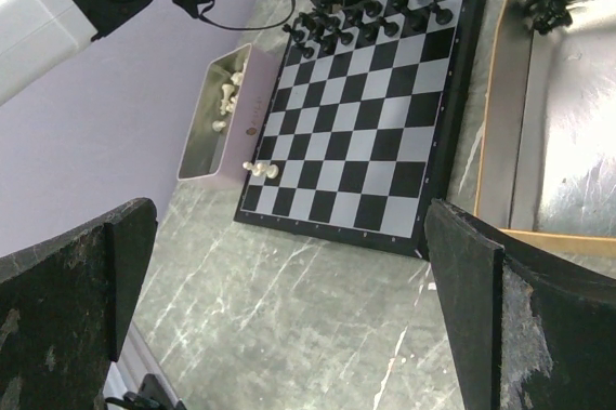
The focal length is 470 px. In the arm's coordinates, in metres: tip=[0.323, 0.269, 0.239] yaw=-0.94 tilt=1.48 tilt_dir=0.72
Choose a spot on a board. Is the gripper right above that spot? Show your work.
Board: at (357, 140)
Spot straight below the gripper: (569, 327)
Gap right in the picture: about -0.137 m
Gap up in the picture: about 0.195 m
Picture right, in the arm's axes = (cos(yaw), sin(yaw)) = (cos(-0.94), sin(-0.94)) = (0.590, -0.808)
Picture up, in the arm's axes = (-sin(yaw), cos(yaw)) = (0.808, 0.590)
Move = gap right * picture right + gap up * picture up = -0.137 * (0.590, -0.808) + 0.195 * (0.808, 0.590) = (0.077, 0.226) m
Goal = tip + move = (0.323, 0.269) + (0.077, 0.226) = (0.400, 0.495) m
Length of the move = sqrt(0.077^2 + 0.226^2) = 0.239 m
Lined up (within 0.02 m)? 0.239 >= 0.02, so no
